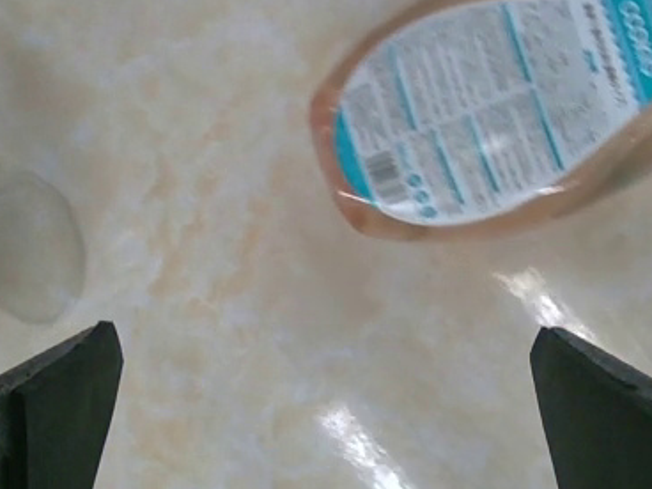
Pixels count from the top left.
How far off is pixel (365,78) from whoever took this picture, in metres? Close to 0.24 metres.
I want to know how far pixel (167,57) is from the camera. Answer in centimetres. The depth is 33 centimetres.
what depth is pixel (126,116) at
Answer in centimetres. Maybe 35 centimetres.
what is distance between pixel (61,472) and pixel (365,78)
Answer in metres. About 0.16 metres.
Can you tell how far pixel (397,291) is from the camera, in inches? It's about 12 inches away.
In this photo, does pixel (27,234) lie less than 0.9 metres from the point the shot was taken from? Yes.
